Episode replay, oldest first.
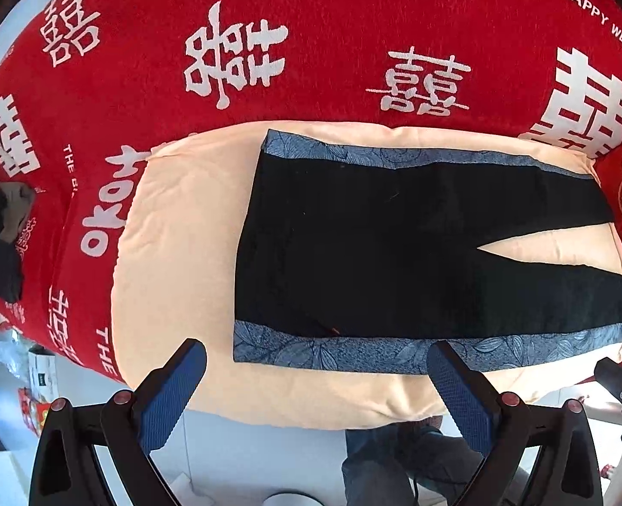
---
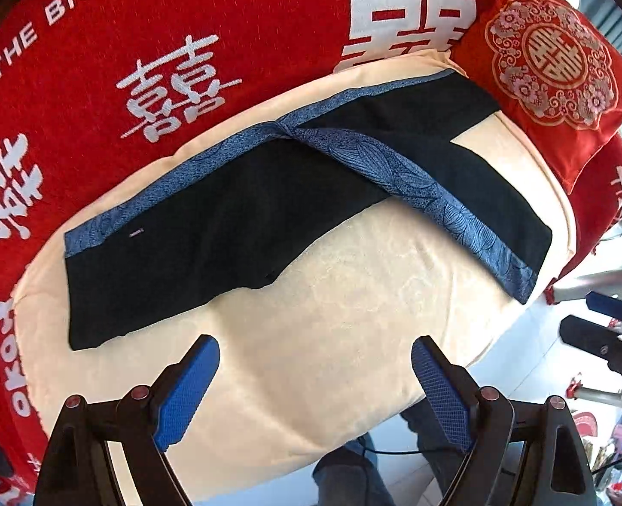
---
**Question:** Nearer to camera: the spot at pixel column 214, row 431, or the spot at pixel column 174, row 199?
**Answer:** spot at pixel column 214, row 431

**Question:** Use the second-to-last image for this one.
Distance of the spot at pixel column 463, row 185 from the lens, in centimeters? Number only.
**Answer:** 37.6

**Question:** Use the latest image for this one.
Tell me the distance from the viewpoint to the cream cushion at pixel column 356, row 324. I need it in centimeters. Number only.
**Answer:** 29.1

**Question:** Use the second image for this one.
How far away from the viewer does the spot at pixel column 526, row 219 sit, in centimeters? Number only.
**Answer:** 30.0

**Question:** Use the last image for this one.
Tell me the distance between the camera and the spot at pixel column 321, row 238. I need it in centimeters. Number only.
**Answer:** 31.1

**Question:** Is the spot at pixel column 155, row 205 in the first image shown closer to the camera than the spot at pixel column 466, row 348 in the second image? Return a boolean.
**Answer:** False

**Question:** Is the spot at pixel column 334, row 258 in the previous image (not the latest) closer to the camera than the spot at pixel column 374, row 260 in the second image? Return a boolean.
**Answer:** False

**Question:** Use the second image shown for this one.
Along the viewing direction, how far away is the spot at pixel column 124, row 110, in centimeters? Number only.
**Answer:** 26.4

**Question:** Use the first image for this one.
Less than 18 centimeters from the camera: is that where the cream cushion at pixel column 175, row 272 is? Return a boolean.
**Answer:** False

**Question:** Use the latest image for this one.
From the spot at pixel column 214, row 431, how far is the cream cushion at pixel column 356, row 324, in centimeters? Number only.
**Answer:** 22.8

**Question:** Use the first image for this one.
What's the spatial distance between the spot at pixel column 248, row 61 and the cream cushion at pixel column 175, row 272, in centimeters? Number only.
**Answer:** 37.5

